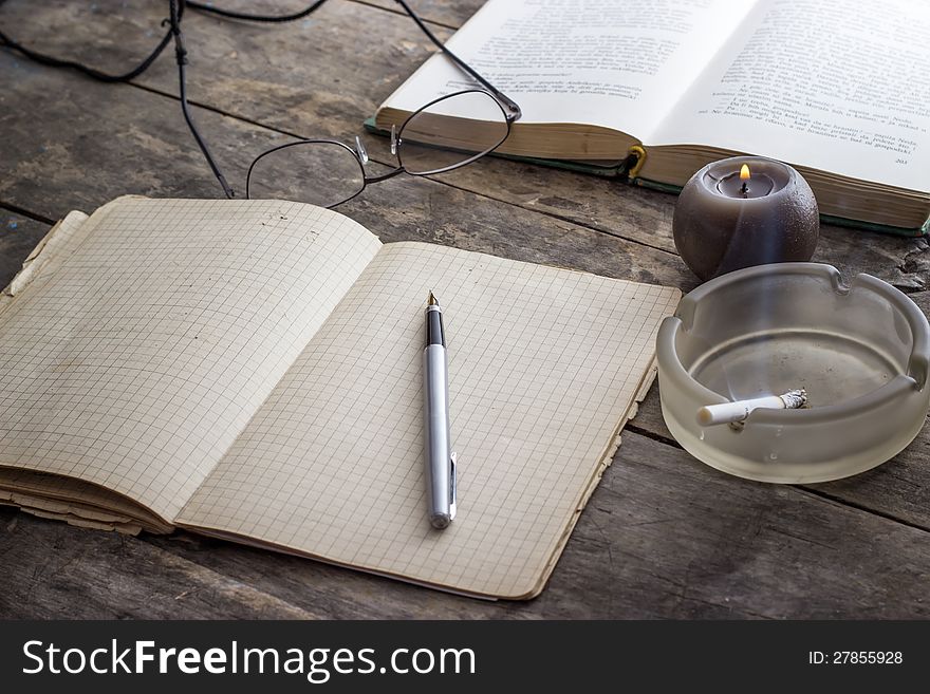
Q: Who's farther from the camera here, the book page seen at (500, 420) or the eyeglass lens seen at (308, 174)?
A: The eyeglass lens lies farther out.
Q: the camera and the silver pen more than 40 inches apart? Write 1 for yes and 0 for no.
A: 0
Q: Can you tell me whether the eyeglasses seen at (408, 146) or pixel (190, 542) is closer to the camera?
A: Pixel (190, 542), it seems.
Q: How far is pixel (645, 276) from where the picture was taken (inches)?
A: Looks like 28.9 inches.
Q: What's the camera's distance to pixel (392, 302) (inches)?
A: About 28.0 inches.
